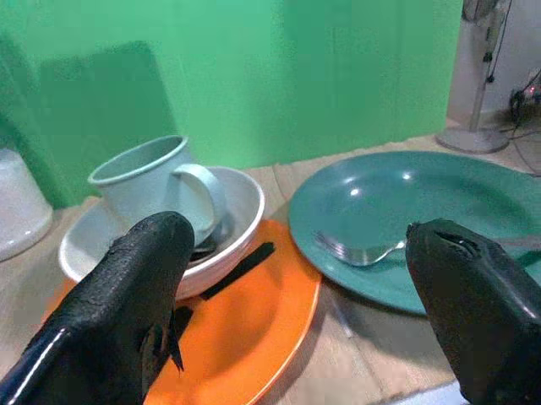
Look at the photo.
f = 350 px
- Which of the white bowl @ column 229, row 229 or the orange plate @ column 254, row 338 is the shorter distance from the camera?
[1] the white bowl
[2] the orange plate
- 2
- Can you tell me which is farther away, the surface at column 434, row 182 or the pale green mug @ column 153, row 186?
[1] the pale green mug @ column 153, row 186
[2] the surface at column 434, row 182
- 2
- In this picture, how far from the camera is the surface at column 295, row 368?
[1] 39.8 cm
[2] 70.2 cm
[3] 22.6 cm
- 3
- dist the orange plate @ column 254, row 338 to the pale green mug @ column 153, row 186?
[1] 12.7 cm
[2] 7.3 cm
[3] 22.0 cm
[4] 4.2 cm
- 1
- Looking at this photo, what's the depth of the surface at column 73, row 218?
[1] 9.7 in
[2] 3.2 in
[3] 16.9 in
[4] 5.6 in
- 3
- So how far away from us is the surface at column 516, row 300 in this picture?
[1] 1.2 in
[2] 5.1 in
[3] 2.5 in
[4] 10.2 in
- 3
